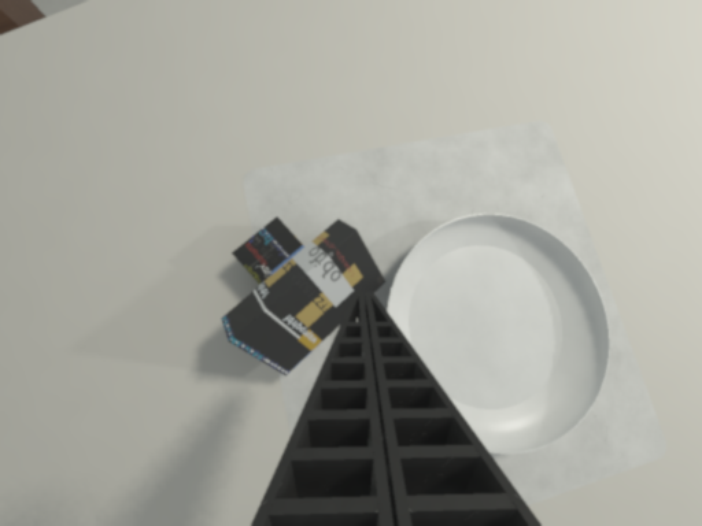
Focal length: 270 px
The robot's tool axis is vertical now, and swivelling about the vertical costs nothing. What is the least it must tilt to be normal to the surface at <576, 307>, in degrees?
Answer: 29 degrees
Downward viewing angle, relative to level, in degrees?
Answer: 80 degrees
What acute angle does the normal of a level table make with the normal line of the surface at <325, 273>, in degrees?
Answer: 46 degrees
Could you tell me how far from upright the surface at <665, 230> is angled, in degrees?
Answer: 90 degrees
